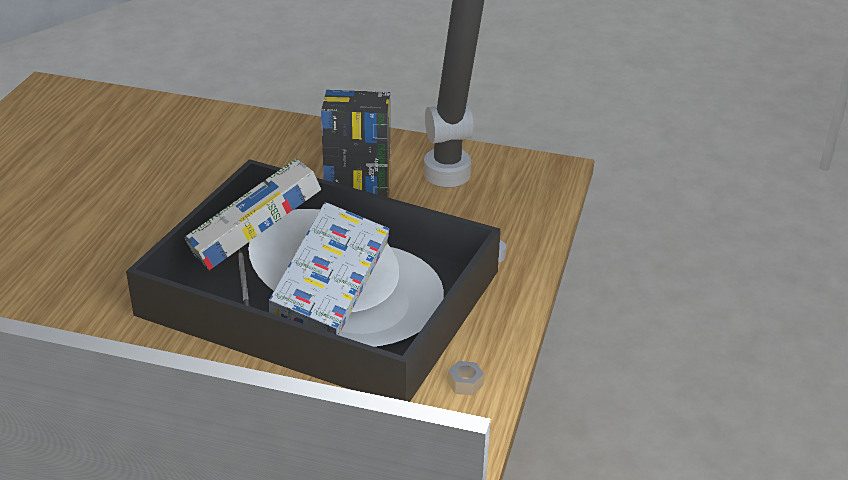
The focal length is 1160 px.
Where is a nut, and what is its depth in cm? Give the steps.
Position in the image: (466, 372)
Edge pixels: (448, 376), (483, 379)
Apparent size = √((483 - 448)² + (379 - 376)²) = 35 px
True size ≈ 4.3 cm
Depth = focal length × true size / apparent size = 1160 × 4.3 / 35 = 142.5 cm
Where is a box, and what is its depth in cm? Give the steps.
Position in the image: (357, 139)
Edge pixels: (356, 91), (356, 188)
Apparent size = 188 - 91 = 97 px
True size ≈ 14.4 cm
Depth = focal length × true size / apparent size = 1160 × 14.4 / 97 = 172.2 cm
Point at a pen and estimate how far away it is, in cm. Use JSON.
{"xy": [243, 278], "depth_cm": 159.5}
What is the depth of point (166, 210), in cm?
174.0
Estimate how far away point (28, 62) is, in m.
3.51
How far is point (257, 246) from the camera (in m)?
1.56
